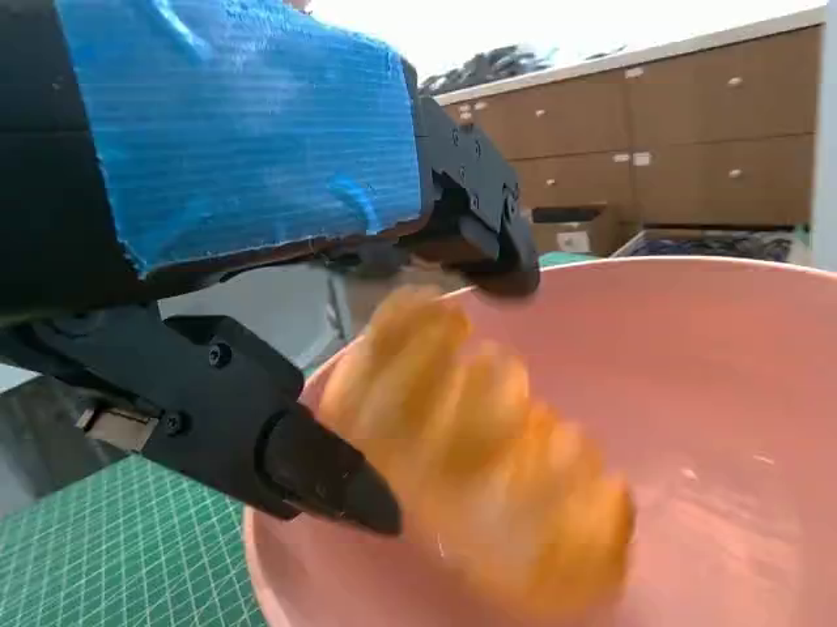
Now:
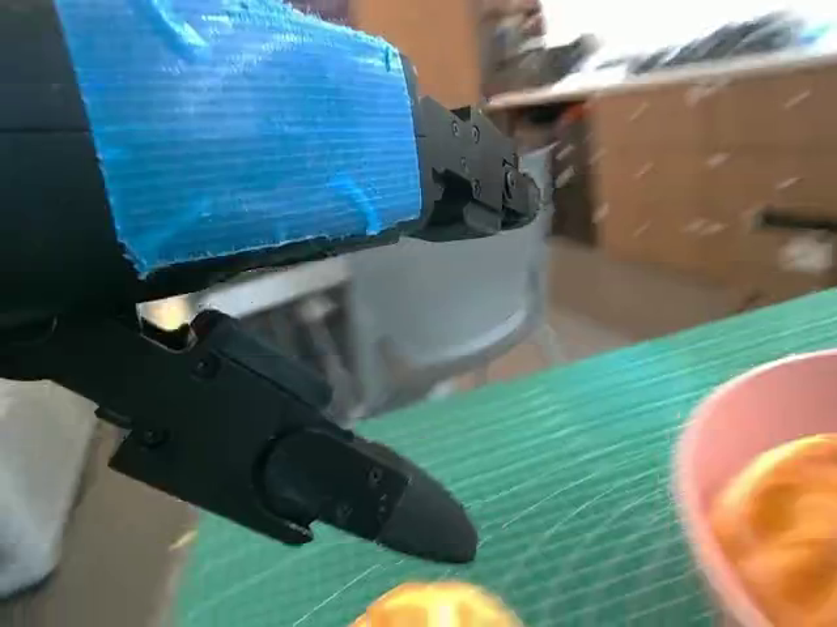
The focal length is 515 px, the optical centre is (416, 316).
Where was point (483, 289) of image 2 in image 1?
[281, 316]
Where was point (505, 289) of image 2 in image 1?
[305, 312]
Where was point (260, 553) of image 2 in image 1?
out of view
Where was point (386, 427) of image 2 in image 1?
[119, 476]
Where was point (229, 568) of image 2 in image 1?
out of view
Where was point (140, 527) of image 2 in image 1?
out of view
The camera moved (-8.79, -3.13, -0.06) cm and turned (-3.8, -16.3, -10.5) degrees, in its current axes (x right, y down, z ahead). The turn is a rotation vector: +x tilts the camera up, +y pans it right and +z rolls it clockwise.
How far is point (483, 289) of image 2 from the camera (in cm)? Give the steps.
In image 1: (281, 316)
Lens distortion: small
Without the rotation = (281, 316) rotated by (3.8, 16.3, 10.5) degrees = (435, 272)
Shift in x = 435 - 483 = -48 px
Pixels from centre = 435 - 416 = 19 px
Depth = (focal length * move right - pixels from centre * move ahead) / shift = (515 * (-8.79) - 19 * (-0.06)) / (-48) = (-4526.85 - (-1.14)) / (-48) = -4525.71 / (-48) = 94.3 cm
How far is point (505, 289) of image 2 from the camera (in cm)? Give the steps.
In image 1: (305, 312)
Lens distortion: small
Without the rotation = (305, 312) rotated by (3.8, 16.3, 10.5) degrees = (458, 272)
Shift in x = 458 - 505 = -47 px
Pixels from centre = 458 - 416 = 42 px
Depth = (focal length * move right - pixels from centre * move ahead) / shift = (515 * (-8.79) - 42 * (-0.06)) / (-47) = (-4526.85 - (-2.52)) / (-47) = -4524.33 / (-47) = 96.3 cm
